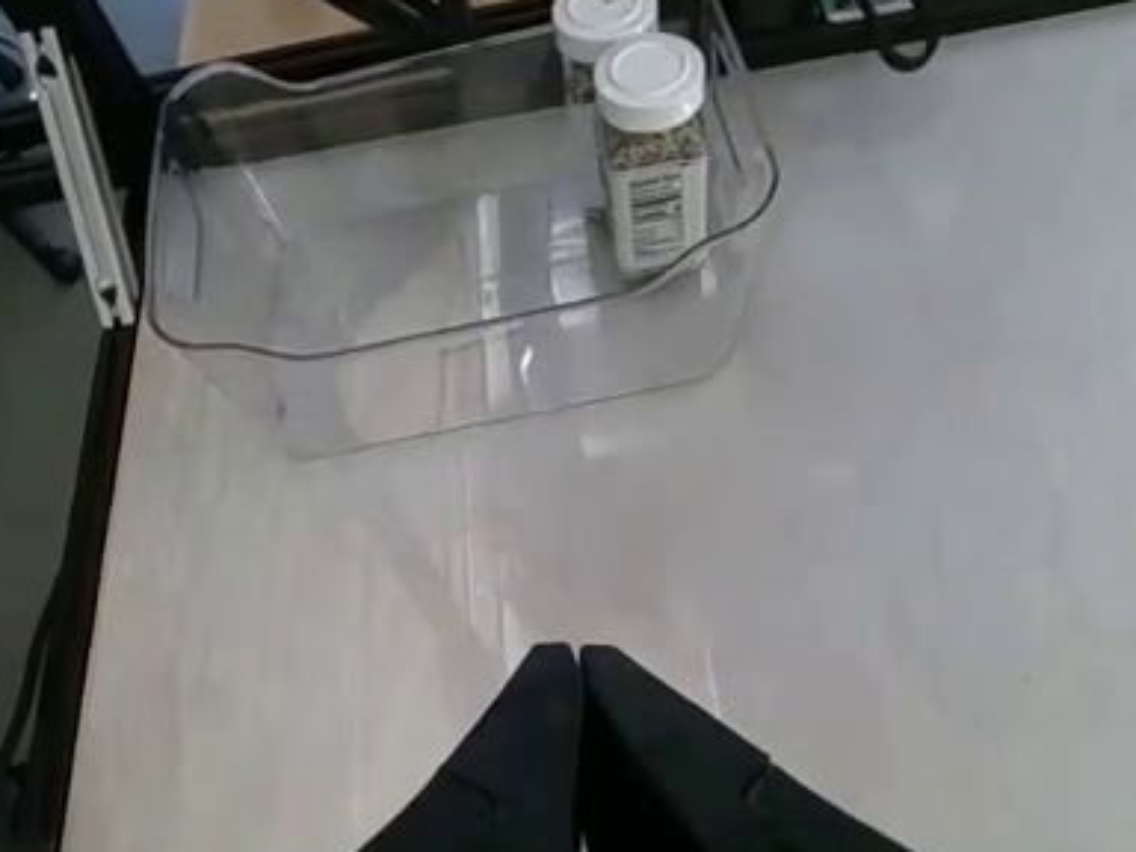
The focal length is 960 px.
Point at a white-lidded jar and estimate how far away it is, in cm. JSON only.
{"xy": [649, 72], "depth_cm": 39.5}
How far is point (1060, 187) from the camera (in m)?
0.463
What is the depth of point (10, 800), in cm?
39.9
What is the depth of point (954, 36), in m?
0.519
